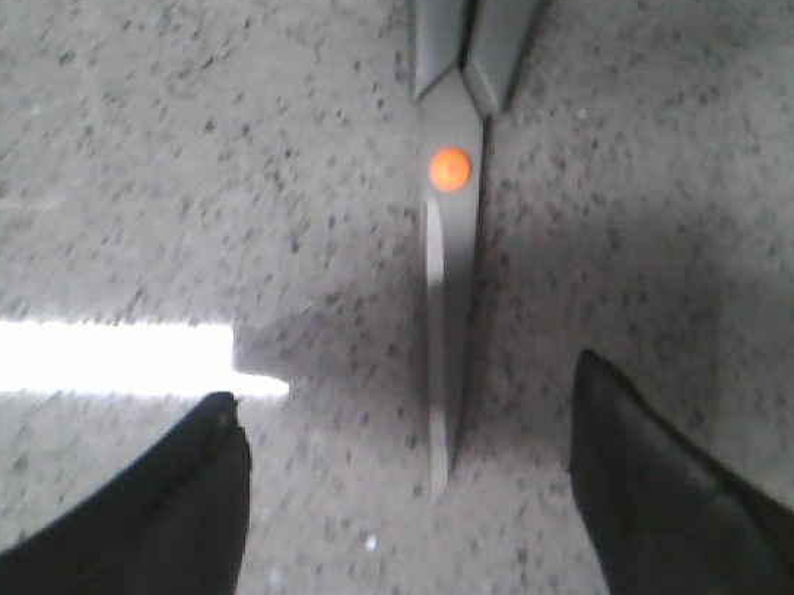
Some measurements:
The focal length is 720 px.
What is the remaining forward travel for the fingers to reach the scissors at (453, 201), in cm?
7.0
